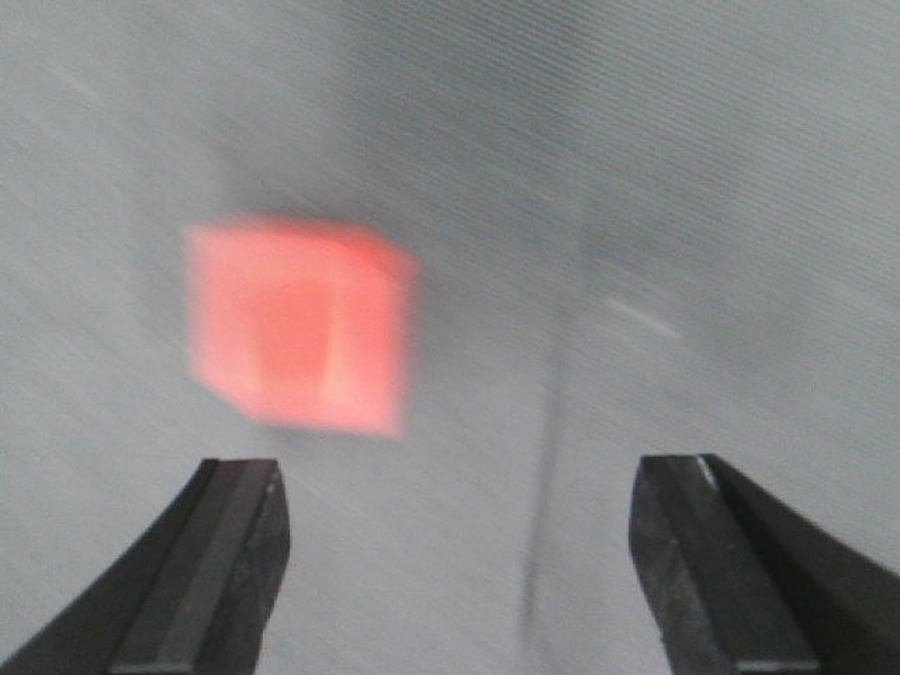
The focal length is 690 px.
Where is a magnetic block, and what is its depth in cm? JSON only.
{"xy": [298, 301], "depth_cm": 14.1}
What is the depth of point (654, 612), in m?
0.104
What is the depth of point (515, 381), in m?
0.180
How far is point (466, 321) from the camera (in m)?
0.177
